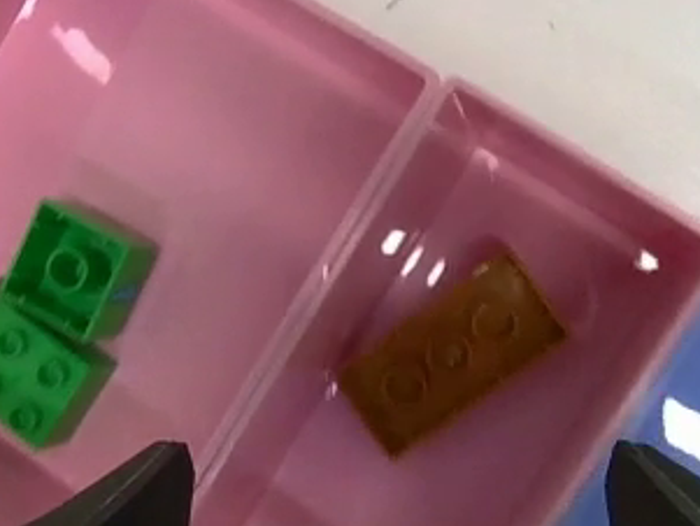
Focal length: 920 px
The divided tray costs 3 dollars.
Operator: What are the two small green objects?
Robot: Toy building bricks
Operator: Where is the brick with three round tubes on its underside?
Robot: It is in the right-hand compartment of the tray.
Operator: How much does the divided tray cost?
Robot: 3 dollars
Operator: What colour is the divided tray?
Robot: The divided tray is pink.
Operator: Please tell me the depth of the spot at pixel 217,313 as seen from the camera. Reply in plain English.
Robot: The spot at pixel 217,313 lies at roughly 28.7 cm from the camera.
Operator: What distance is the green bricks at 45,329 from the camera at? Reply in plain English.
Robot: The green bricks at 45,329 is at a depth of 28.1 cm.
